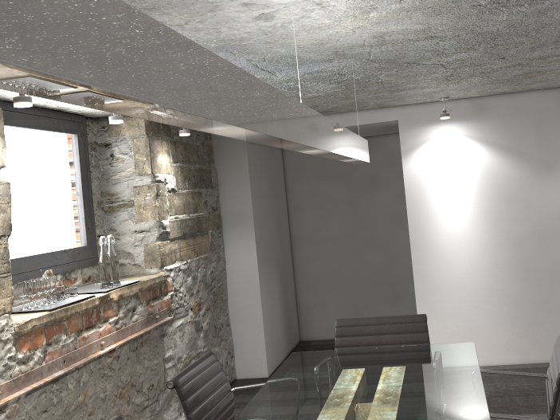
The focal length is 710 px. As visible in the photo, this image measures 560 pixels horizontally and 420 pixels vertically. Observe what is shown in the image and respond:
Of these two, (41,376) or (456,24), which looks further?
(41,376)

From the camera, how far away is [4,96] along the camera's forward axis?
3.69 m

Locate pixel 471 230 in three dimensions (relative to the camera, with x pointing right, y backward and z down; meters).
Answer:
(1.54, -5.61, 0.17)

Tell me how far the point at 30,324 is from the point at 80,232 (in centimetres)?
138

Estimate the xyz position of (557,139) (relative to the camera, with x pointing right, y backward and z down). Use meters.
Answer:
(2.18, -5.43, -0.55)

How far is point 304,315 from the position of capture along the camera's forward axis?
289 inches

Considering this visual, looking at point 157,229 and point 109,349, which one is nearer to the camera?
point 109,349

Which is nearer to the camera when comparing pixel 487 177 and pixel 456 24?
pixel 456 24

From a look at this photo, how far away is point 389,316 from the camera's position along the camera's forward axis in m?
3.64

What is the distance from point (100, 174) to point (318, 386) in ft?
8.20

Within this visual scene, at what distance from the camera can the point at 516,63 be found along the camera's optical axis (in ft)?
13.3

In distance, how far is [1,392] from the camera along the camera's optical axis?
2.98 metres

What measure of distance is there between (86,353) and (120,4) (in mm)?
3103

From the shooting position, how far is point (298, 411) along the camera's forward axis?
8.63 feet

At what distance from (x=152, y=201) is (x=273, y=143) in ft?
10.4

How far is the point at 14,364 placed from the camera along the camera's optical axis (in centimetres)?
311

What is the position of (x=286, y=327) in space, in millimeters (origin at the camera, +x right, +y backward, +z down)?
(64, -6826, 1125)

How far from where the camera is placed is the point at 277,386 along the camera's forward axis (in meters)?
3.00

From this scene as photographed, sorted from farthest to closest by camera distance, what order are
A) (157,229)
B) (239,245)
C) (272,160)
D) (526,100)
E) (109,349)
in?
(272,160), (239,245), (526,100), (157,229), (109,349)

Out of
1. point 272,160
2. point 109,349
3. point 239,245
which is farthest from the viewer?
point 272,160

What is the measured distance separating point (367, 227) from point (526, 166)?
205 cm

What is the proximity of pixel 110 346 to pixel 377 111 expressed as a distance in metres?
2.94

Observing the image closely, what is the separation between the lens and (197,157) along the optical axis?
5623mm
